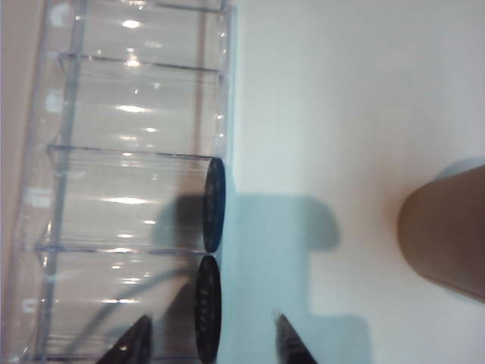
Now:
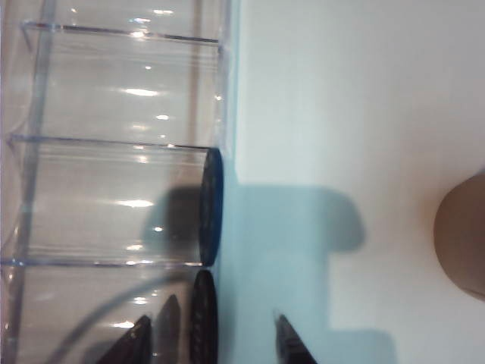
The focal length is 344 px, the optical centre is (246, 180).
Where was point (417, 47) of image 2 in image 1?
[381, 76]
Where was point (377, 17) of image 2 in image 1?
[349, 51]
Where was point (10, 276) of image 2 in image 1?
[45, 259]
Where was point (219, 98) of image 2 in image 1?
[220, 116]
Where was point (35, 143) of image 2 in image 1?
[66, 152]
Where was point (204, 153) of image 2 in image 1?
[207, 161]
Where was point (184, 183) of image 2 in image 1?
[190, 186]
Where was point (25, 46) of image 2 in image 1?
[57, 70]
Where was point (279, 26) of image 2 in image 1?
[268, 57]
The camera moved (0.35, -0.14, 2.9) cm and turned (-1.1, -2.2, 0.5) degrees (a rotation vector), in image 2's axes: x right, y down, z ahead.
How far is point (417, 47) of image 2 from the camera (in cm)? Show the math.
In image 1: (381, 76)
Lens distortion: small
With the camera's turn undone = (381, 76) rotated by (1.1, 2.2, -0.5) degrees = (396, 66)
Shift in x = 396 - 417 = -21 px
Pixels from centre = 396 - 246 = 150 px
Depth = (focal length * move right - pixels from centre * move ahead) / shift = (344 * 0.35 - 150 * 2.9) / (-21) = (120.4 - 435) / (-21) = -314.6 / (-21) = 15.0 cm
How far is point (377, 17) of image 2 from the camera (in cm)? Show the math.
In image 1: (349, 51)
Lens distortion: small
With the camera's turn undone = (349, 51) rotated by (1.1, 2.2, -0.5) degrees = (363, 41)
Shift in y = 41 - 17 = 24 px
Pixels from centre = 41 - 180 = -139 px
Depth = (focal length * move down - pixels from centre * move ahead) / shift = (344 * (-0.14) - (-139) * 2.9) / 24 = (-48.16 - (-403.1)) / 24 = 354.94 / 24 = 14.8 cm
